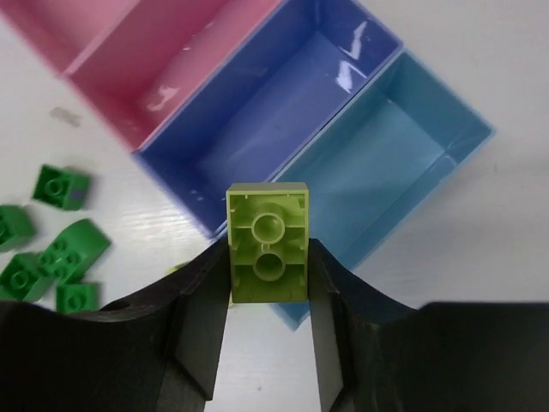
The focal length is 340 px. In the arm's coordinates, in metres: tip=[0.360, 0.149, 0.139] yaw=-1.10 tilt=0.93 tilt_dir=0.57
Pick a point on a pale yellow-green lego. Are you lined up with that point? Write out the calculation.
Pale yellow-green lego: pixel (268, 242)
Where the gripper would land if lowered straight down: (268, 246)
Offset right in the picture ≈ 0.003 m
Offset up in the picture ≈ 0.003 m
Picture right, in the arm's axes = (cos(yaw), sin(yaw)) = (cos(-1.10), sin(-1.10)) = (0.454, -0.891)
Picture up, in the arm's axes = (-sin(yaw), cos(yaw)) = (0.891, 0.454)
Move = offset right · picture right + offset up · picture up = 0.003 · (0.454, -0.891) + 0.003 · (0.891, 0.454) = (0.004, -0.001) m
Target = tip + move = (0.360, 0.149) + (0.004, -0.001) = (0.364, 0.148) m
Length of the move = √(0.004² + (-0.001)²) = 0.004 m
Lined up (within 0.02 m)? 0.004 < 0.02, so yes
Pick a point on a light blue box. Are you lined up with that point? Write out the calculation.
Light blue box: pixel (389, 159)
Where the gripper would land if lowered straight down: (268, 246)
Offset right in the picture ≈ 0.074 m
Offset up in the picture ≈ 0.060 m
Picture right, in the arm's axes = (cos(yaw), sin(yaw)) = (cos(-1.10), sin(-1.10)) = (0.454, -0.891)
Picture up, in the arm's axes = (-sin(yaw), cos(yaw)) = (0.891, 0.454)
Move = offset right · picture right + offset up · picture up = 0.074 · (0.454, -0.891) + 0.060 · (0.891, 0.454) = (0.087, -0.039) m
Target = tip + move = (0.360, 0.149) + (0.087, -0.039) = (0.447, 0.110) m
Length of the move = √(0.087² + (-0.039)²) = 0.095 m
Lined up (within 0.02 m)? 0.095 ≥ 0.02, so no
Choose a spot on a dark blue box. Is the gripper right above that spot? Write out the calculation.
Dark blue box: pixel (258, 112)
Where the gripper would land if lowered straight down: (268, 246)
Offset right in the picture ≈ -0.031 m
Offset up in the picture ≈ 0.101 m
Picture right, in the arm's axes = (cos(yaw), sin(yaw)) = (cos(-1.10), sin(-1.10)) = (0.454, -0.891)
Picture up, in the arm's axes = (-sin(yaw), cos(yaw)) = (0.891, 0.454)
Move = offset right · picture right + offset up · picture up = -0.031 · (0.454, -0.891) + 0.101 · (0.891, 0.454) = (0.076, 0.073) m
Target = tip + move = (0.360, 0.149) + (0.076, 0.073) = (0.436, 0.222) m
Length of the move = √(0.076² + 0.073²) = 0.105 m
Lined up (within 0.02 m)? 0.105 ≥ 0.02, so no
